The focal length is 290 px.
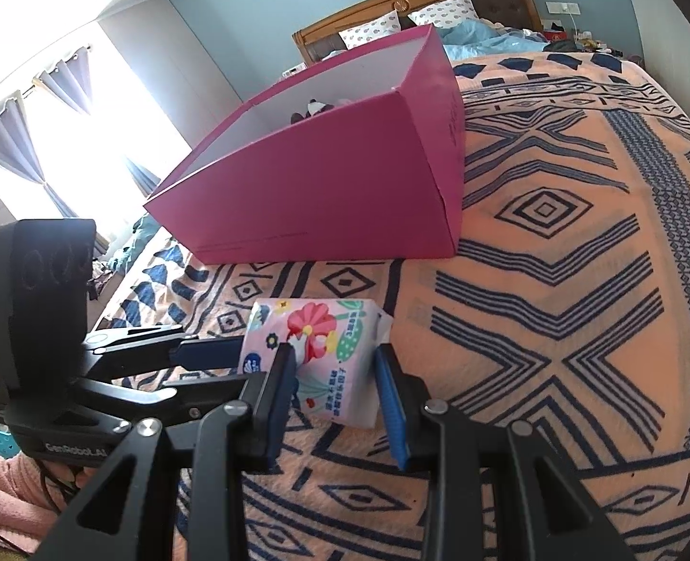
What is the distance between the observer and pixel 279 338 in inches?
5.32

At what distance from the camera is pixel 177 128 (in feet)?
6.407

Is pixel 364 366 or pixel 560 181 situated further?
pixel 560 181

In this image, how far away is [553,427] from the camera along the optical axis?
0.297 feet

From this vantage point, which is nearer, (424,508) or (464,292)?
(424,508)

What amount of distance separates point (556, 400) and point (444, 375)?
58 millimetres

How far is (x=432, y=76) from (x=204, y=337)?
10.63 inches

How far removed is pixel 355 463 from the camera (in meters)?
0.122

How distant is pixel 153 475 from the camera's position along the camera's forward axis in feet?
0.157

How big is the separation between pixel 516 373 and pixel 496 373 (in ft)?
0.033

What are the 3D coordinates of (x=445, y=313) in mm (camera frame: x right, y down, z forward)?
(55, 18, 152)

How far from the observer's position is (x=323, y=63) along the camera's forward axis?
0.288 m

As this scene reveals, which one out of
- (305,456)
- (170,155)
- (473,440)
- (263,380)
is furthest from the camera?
(170,155)

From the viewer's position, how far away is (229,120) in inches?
13.47

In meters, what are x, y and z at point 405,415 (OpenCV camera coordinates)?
(0.017, 0.038, 0.076)

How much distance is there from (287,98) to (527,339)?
398mm

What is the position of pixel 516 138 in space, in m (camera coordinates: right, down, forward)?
(0.153, -0.125, 0.205)

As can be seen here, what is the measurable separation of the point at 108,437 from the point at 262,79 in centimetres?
294.4

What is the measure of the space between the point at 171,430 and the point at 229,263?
240mm

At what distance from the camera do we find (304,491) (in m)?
0.121

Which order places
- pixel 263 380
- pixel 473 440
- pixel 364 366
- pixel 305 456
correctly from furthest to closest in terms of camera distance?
pixel 305 456 > pixel 364 366 > pixel 263 380 > pixel 473 440

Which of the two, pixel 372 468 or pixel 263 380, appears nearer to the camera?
pixel 263 380

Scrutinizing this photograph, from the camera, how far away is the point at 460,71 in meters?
0.335
